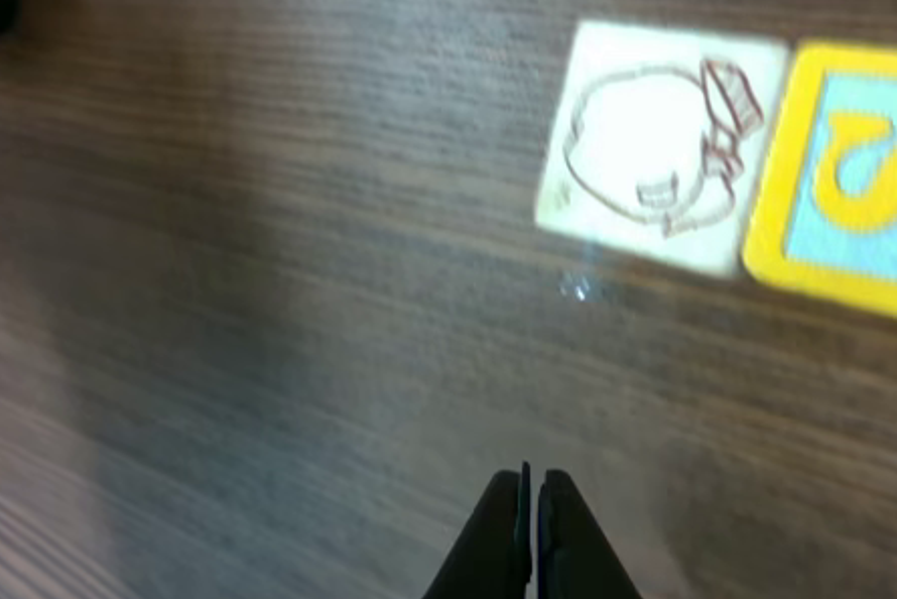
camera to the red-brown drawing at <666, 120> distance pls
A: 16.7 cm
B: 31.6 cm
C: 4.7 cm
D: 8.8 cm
D

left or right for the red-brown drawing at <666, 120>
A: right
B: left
A

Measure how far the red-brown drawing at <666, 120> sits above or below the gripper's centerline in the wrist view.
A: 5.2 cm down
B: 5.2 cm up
B

